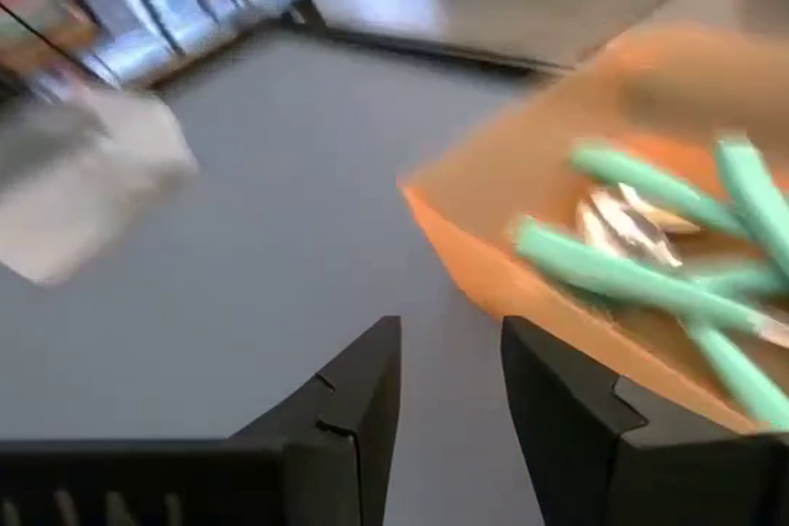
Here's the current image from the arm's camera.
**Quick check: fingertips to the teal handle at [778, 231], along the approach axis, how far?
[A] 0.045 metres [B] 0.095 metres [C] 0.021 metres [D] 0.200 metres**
B

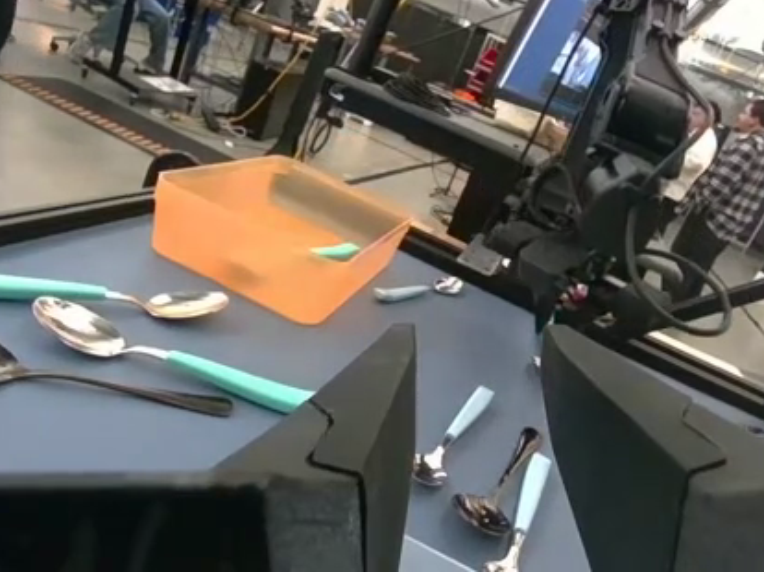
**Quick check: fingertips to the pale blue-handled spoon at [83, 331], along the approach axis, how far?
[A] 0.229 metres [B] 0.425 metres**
A

